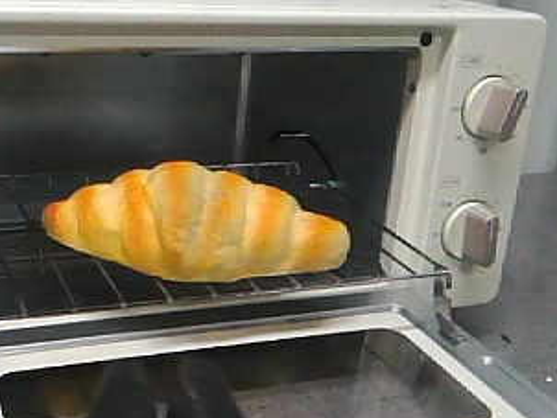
The point at 240,21 vs the point at 198,389, which is nearer the lens?
It's the point at 198,389.
how far away is the point at 351,341 from the camera in this shot
(in m)
0.530 m from the camera.
Quick one: the point at 441,81 nearer the lens than the point at 67,13? True or false?
false
